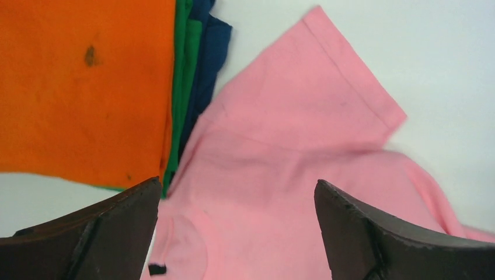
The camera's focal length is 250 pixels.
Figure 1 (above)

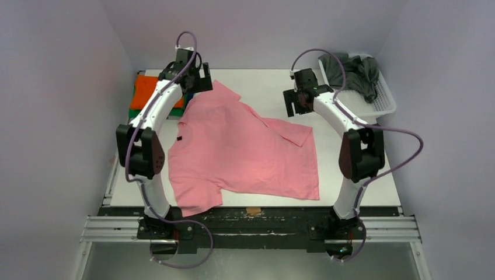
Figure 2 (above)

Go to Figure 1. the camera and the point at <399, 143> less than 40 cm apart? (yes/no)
Yes.
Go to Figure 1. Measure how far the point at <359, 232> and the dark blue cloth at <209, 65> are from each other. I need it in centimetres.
About 23 cm.
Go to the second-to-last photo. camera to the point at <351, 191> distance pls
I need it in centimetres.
About 30 cm.
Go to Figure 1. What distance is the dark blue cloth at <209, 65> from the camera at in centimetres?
About 27 cm.
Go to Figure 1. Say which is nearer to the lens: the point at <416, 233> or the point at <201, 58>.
The point at <416, 233>.
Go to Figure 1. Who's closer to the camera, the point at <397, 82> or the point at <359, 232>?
The point at <359, 232>.
